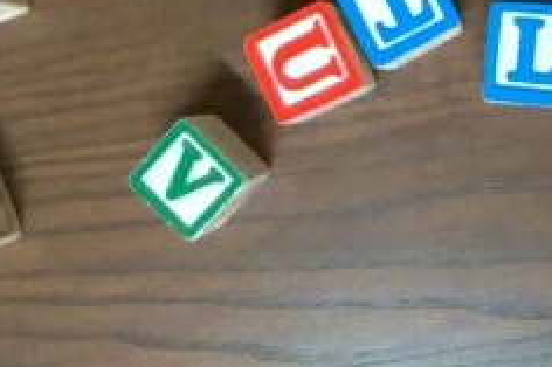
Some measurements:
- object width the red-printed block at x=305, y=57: 3.2 centimetres.
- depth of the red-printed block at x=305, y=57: 23.5 centimetres.
